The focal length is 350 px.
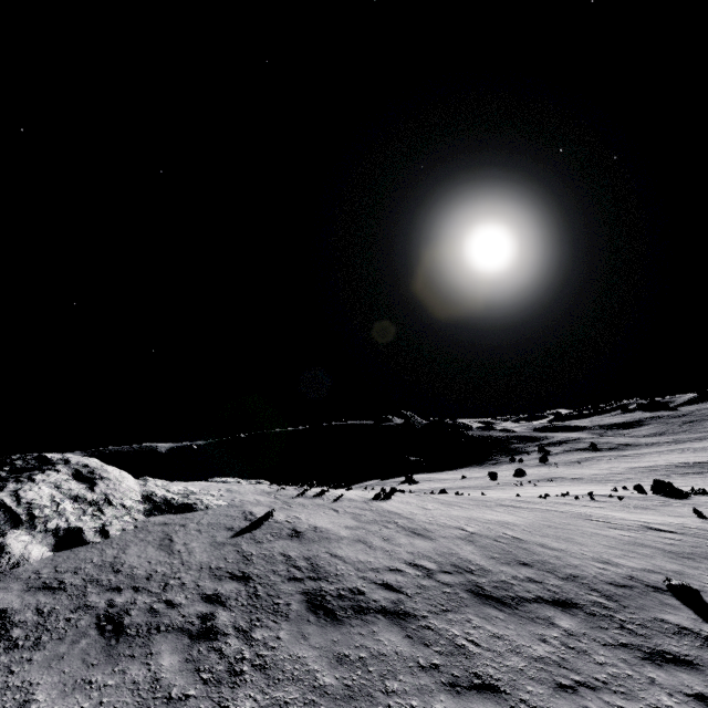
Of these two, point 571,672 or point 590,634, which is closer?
point 571,672

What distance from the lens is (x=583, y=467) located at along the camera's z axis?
186ft

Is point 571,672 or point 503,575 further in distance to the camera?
point 503,575

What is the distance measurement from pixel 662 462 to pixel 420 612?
6185 cm

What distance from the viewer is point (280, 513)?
14125 mm

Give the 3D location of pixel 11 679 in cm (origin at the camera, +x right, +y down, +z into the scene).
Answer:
(-544, 517, 562)

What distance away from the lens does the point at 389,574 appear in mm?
9664

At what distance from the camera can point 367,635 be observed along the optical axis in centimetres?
709

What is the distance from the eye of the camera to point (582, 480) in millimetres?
42812

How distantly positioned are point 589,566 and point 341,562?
761 cm

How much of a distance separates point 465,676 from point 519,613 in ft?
9.11

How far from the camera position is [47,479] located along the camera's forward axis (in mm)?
12070

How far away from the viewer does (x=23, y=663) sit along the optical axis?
5965 millimetres

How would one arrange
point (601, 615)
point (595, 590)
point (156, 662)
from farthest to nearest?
point (595, 590), point (601, 615), point (156, 662)

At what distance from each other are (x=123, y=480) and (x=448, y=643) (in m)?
13.0

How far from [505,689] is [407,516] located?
923cm

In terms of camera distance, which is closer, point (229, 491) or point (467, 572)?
point (467, 572)

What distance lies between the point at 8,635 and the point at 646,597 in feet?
46.8

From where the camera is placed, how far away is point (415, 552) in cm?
1121

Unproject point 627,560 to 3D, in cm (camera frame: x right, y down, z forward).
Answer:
(885, 667, 1145)

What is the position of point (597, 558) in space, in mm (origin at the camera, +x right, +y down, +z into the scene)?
(7946, 6648, 11531)

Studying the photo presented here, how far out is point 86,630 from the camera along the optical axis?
22.5 ft

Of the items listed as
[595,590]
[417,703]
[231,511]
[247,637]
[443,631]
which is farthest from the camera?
[231,511]
